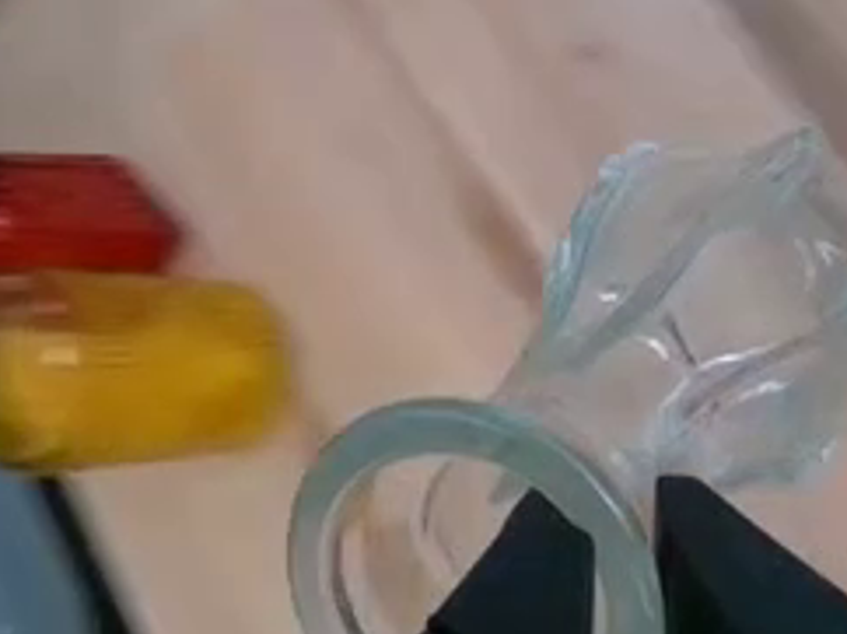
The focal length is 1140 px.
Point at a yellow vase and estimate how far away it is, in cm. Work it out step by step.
Pixel: (103, 369)
Opposite edges: (75, 274), (75, 467)
Span in the image = 467 - 274 = 193 px
Real span ≈ 5.9 cm
Depth = focal length × real span / span in the image = 1140 × 5.9 / 193 = 34.8 cm
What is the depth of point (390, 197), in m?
0.38
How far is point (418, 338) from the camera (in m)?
0.38
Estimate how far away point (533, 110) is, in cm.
35.5
